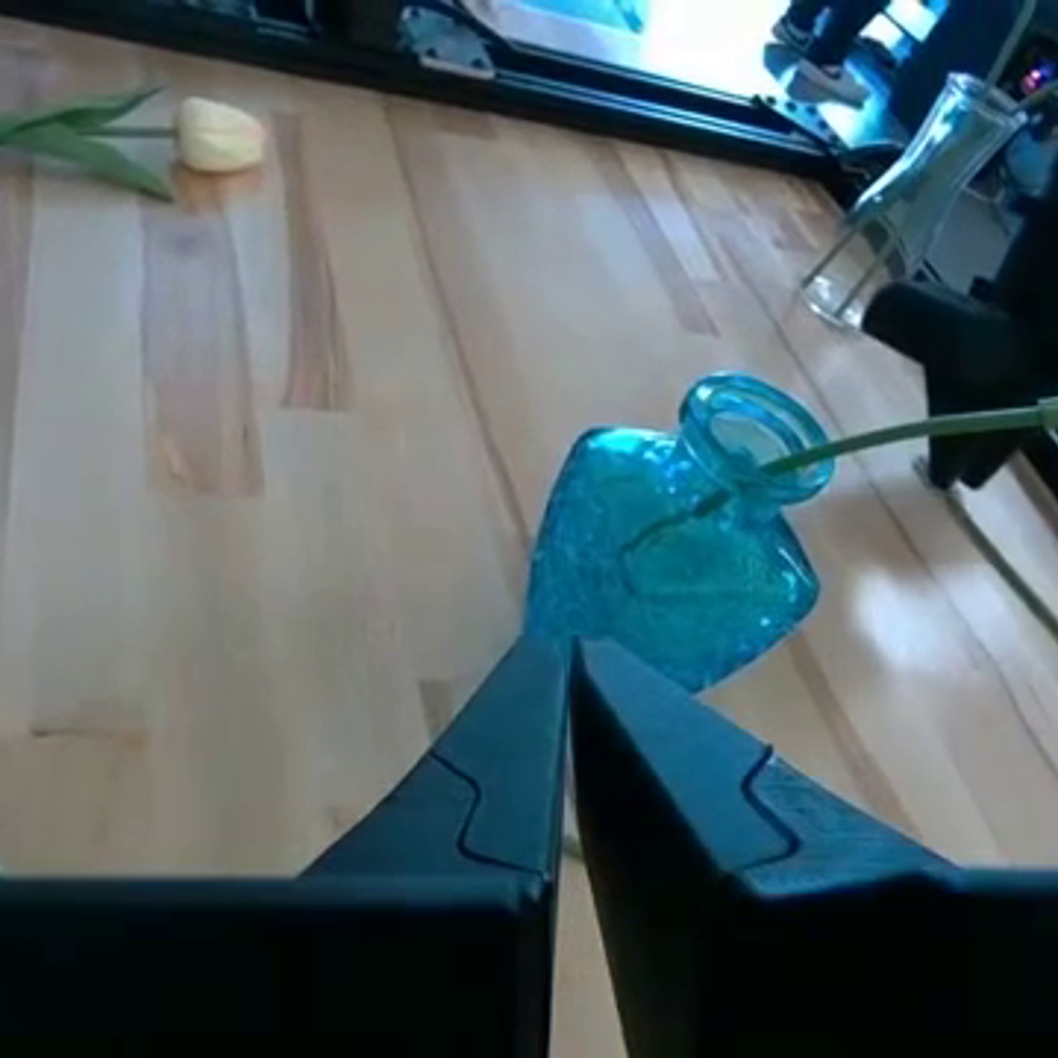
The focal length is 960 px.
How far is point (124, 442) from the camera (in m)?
0.35
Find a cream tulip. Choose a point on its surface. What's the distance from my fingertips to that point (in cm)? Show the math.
Where the fingertips would meet: at (586, 681), depth ≈ 10.9 cm
Cream tulip: at (213, 130), depth ≈ 45.9 cm
Forward = object depth - fingertip depth = 45.9 - 10.9 = 35.0 cm
Right of the fingertips ≈ -14.7 cm
Down from the fingertips ≈ -20.6 cm
Straight-line distance = sqrt(forward^2 + right^2 + down^2) = sqrt(35.0^2 + (-14.7)^2 + (-20.6)^2) = 43.2 cm
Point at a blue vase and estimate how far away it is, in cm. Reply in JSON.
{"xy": [692, 559], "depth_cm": 28.2}
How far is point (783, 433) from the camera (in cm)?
27.3
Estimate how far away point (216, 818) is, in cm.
27.7
